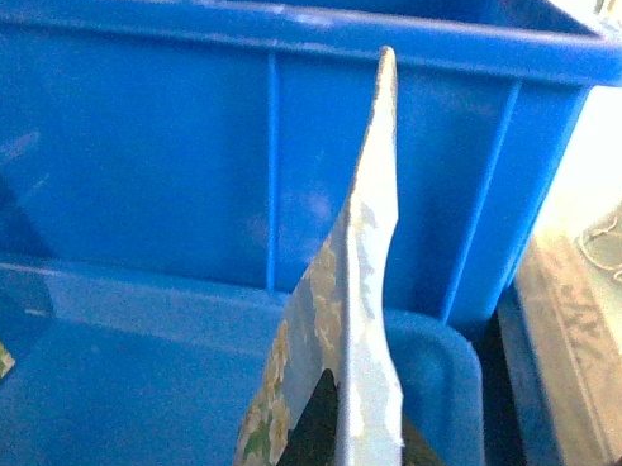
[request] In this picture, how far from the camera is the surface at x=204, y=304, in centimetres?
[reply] 28.0cm
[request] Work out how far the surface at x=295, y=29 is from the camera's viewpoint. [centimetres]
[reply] 20.3cm
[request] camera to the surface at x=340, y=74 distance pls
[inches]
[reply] 8.4in
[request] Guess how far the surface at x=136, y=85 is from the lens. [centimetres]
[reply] 23.2cm
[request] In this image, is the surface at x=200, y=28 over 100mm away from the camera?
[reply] Yes
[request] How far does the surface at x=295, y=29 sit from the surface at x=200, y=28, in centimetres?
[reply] 3.9cm
